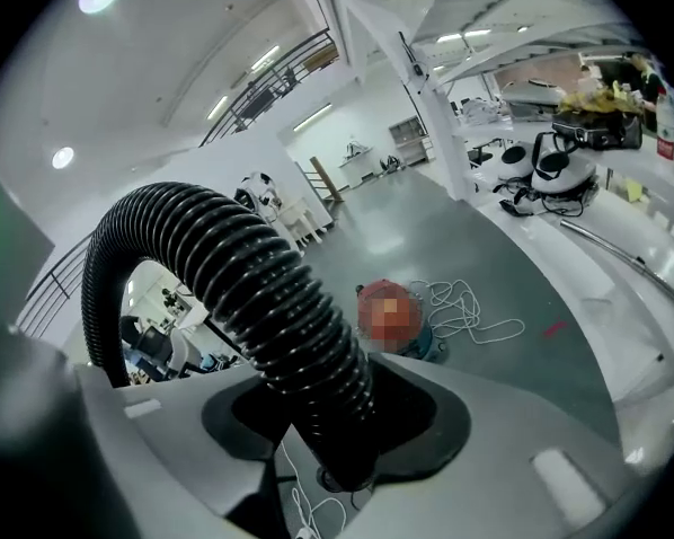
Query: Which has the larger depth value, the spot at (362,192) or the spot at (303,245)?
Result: The spot at (362,192)
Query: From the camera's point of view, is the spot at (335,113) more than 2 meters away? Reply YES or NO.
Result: YES
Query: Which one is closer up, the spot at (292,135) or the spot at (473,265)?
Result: The spot at (473,265)
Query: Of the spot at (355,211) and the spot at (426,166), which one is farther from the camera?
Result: The spot at (426,166)
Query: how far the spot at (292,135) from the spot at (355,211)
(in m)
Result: 3.54 meters
